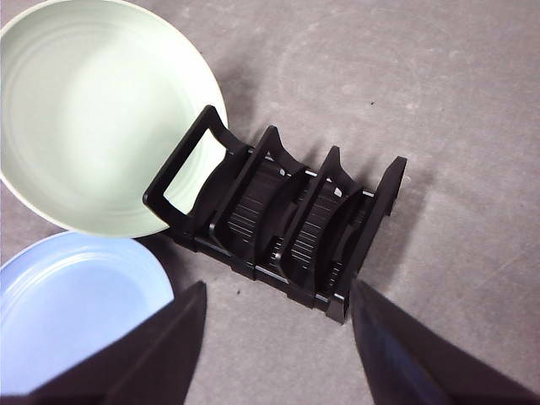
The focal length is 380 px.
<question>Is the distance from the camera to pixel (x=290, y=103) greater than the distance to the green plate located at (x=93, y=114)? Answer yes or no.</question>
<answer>Yes.</answer>
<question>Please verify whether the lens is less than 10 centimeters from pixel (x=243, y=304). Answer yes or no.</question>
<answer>No.</answer>
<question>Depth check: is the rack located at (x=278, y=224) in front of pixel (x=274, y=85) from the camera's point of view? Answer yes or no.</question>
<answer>Yes.</answer>
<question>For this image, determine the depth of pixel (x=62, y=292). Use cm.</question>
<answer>I'd estimate 35.1 centimeters.</answer>
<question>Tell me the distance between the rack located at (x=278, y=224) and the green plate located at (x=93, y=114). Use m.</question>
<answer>Somewhere around 0.185 meters.</answer>
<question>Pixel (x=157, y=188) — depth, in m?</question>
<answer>Pixel (x=157, y=188) sits about 0.304 meters away.</answer>
